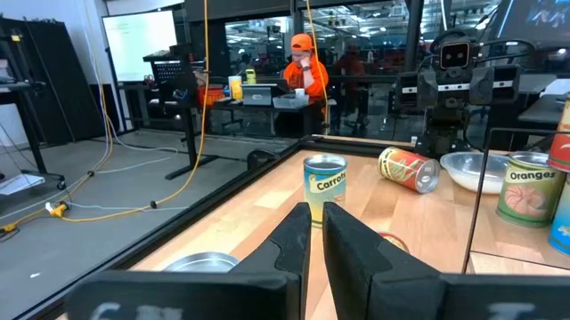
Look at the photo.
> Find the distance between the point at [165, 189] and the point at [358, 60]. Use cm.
254.0 cm
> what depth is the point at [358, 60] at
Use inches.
132.9 in
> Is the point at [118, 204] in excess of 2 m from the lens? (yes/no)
Yes
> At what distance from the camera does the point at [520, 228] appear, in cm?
42.9 cm
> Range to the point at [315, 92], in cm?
218.1 cm
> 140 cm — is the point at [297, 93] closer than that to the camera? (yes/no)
No
